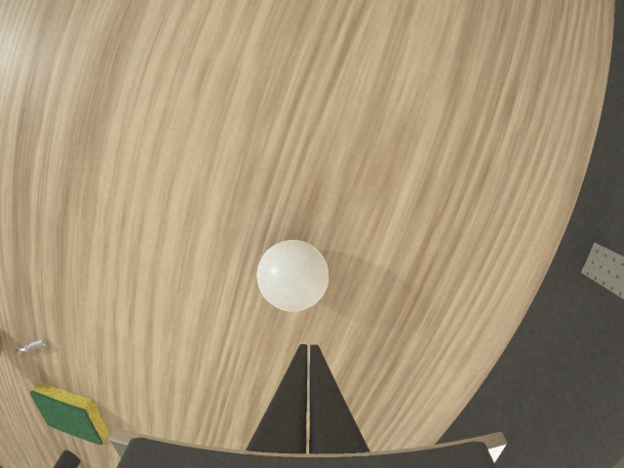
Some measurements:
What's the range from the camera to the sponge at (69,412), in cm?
About 25.3 centimeters
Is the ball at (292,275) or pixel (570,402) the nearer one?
The ball at (292,275)
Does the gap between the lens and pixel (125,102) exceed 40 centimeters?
Nope
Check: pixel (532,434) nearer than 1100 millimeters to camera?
Nope
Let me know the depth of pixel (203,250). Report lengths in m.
About 0.225 meters
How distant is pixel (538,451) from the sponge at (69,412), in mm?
About 2492 millimeters
